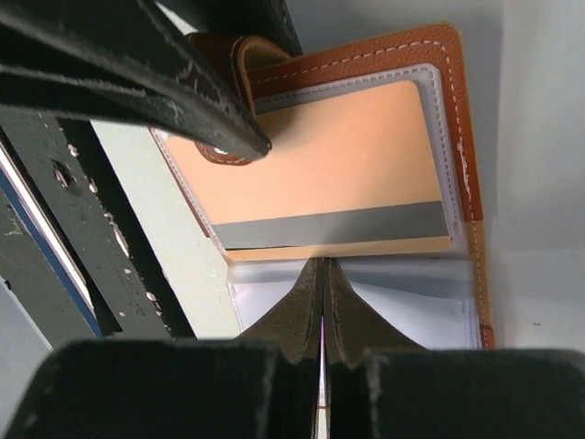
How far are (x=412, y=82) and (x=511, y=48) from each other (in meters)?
0.027

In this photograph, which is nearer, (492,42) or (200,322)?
(492,42)

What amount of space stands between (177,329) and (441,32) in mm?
194

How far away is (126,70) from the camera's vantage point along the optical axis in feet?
0.214

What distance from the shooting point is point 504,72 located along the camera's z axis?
0.097m

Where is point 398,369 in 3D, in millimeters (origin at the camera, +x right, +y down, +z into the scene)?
(8, 12, 31)

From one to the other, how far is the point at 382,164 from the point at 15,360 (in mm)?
353

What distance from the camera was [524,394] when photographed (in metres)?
0.029

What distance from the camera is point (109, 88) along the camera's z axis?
3.25 inches

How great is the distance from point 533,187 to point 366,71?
59 millimetres

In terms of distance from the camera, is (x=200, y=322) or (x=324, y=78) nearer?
(x=324, y=78)

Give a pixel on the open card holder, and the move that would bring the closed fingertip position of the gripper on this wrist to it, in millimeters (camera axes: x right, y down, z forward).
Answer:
(457,82), offset (28, -50, -57)

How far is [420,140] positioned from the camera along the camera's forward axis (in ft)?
0.334

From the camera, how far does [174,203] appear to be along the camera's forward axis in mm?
174

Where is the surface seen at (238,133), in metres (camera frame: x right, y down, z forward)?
(-0.013, -0.021, 0.096)

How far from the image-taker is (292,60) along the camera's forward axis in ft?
0.347

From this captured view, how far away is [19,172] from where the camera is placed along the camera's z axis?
20.5 centimetres

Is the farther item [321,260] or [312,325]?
[321,260]

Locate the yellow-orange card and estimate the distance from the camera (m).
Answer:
[312,160], 0.118 m
